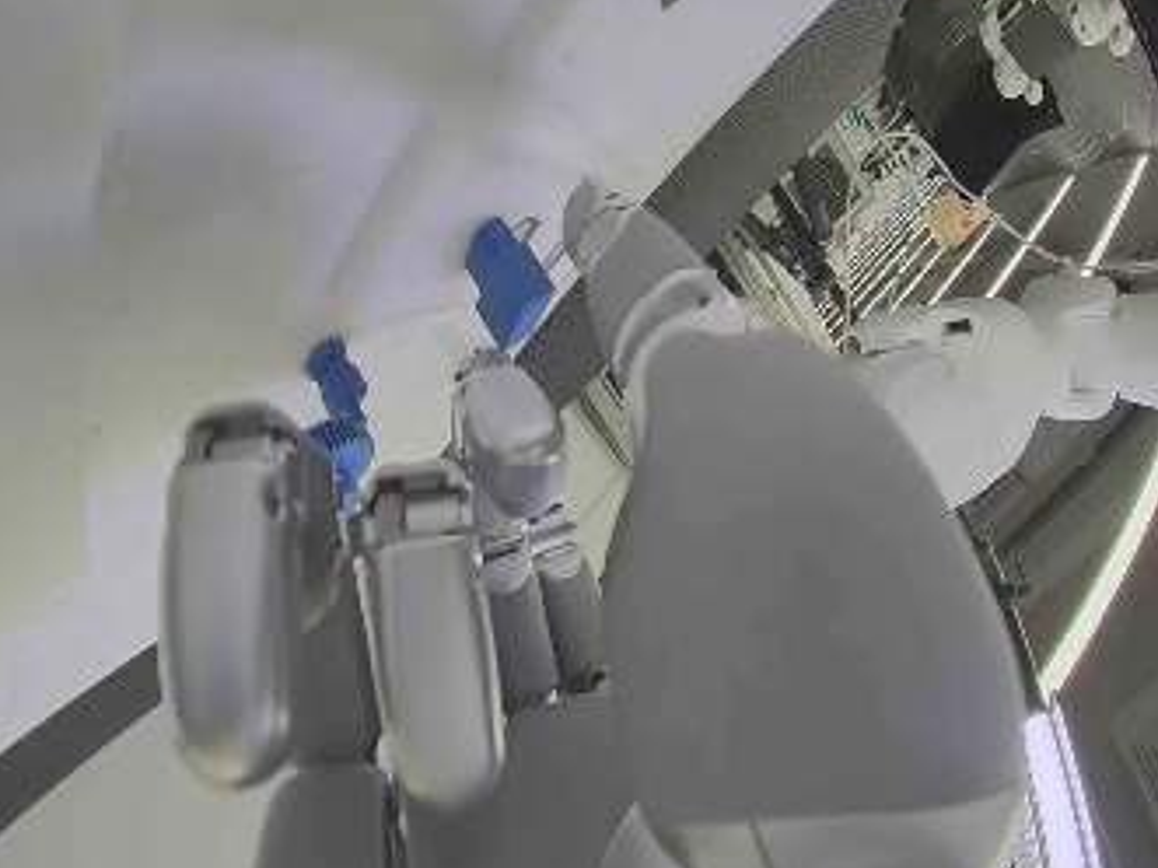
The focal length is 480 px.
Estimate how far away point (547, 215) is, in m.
0.167
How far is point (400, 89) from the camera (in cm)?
7.7
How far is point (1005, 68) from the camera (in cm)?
201.5
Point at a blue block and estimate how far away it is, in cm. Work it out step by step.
Position in the image: (512, 302)
Edges: (477, 299), (537, 263)
Apparent size = √((537 - 477)² + (299 - 263)²) = 70 px
True size ≈ 2.1 cm
Distance from the camera = focal length × true size / apparent size = 480 × 2.1 / 70 = 14.4 cm
